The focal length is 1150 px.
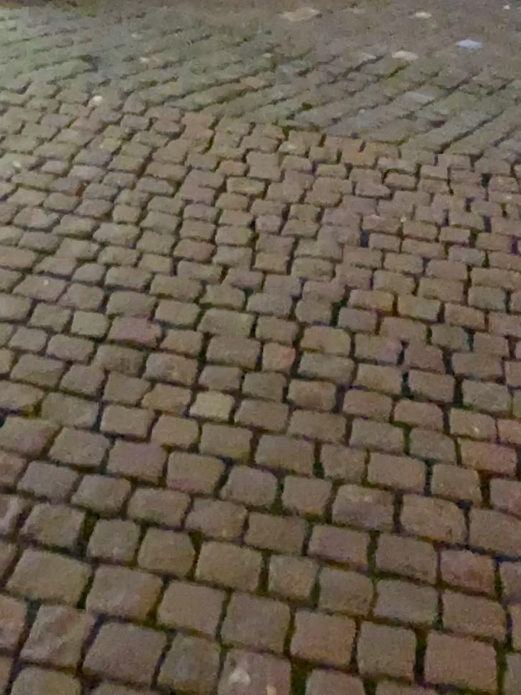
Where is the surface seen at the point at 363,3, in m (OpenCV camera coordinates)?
(0.43, -1.46, 4.97)

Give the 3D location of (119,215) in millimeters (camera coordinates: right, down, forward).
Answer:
(-360, -336, 2930)

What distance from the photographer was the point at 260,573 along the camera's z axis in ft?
6.01

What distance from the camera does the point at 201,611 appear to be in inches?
68.4

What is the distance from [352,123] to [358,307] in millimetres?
1257

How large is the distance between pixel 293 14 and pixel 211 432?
2990 mm

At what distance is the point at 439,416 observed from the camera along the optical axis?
228cm

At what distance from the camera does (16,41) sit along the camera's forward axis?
405 cm

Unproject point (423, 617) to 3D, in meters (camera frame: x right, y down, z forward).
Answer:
(0.25, 0.42, 1.79)

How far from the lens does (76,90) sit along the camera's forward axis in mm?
3705

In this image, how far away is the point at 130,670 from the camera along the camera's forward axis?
1.61 m

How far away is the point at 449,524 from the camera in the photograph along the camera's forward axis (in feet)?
6.54

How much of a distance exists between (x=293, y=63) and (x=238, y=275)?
1710 mm

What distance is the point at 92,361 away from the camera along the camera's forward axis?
7.57ft

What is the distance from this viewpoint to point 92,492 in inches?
77.1
